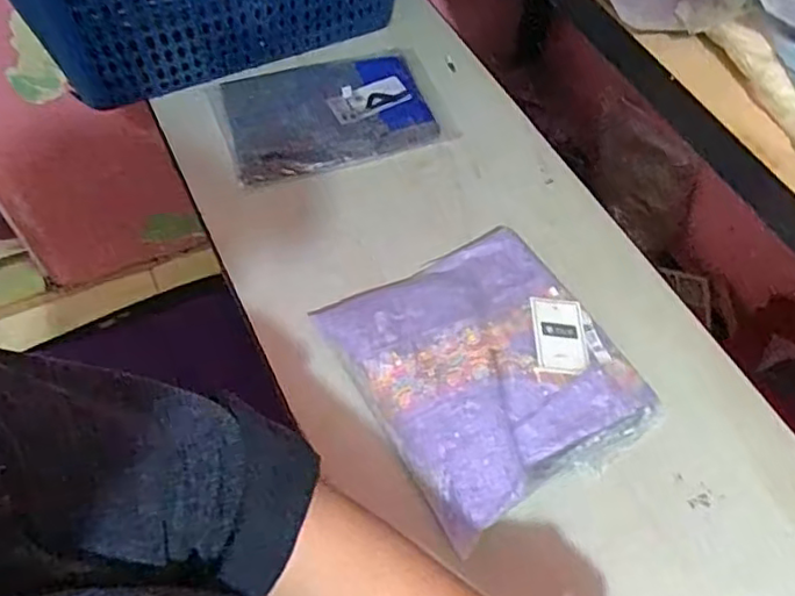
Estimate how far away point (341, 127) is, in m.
0.913
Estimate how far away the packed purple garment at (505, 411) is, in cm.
73.0
